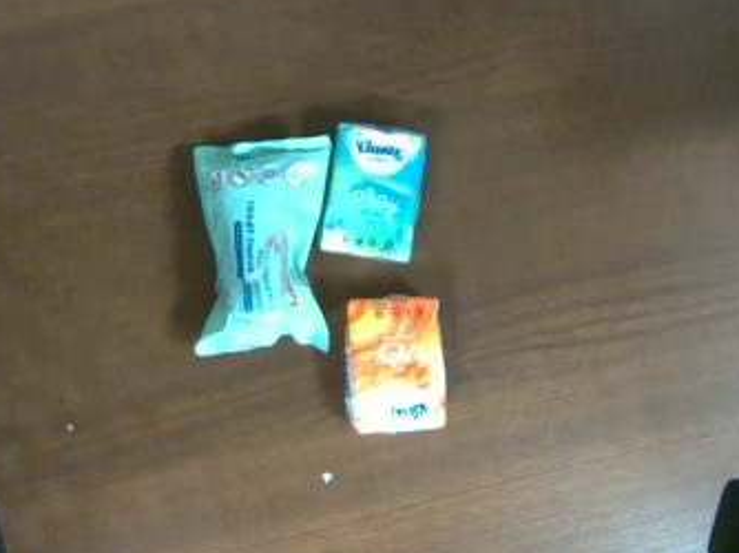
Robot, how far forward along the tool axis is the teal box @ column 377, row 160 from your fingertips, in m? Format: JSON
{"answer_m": 0.33}
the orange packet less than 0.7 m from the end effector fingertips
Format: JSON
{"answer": true}
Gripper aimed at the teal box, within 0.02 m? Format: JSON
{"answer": false}
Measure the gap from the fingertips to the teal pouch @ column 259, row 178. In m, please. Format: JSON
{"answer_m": 0.32}
